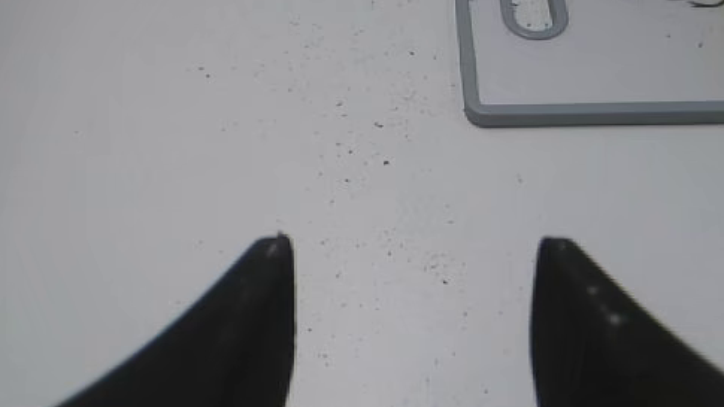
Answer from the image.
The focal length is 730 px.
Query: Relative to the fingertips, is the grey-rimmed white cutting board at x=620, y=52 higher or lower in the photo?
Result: In the photo, the grey-rimmed white cutting board at x=620, y=52 appears higher than the fingertips.
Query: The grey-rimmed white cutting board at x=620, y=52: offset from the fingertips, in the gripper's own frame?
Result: Move 125 millimeters right, 54 millimeters down and 313 millimeters forward.
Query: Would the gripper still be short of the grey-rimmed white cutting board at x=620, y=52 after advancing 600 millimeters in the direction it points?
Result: No
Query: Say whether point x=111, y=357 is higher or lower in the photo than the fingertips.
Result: Point x=111, y=357 is lower in the photo.
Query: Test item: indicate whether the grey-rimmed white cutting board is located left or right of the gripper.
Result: Hmm, right.
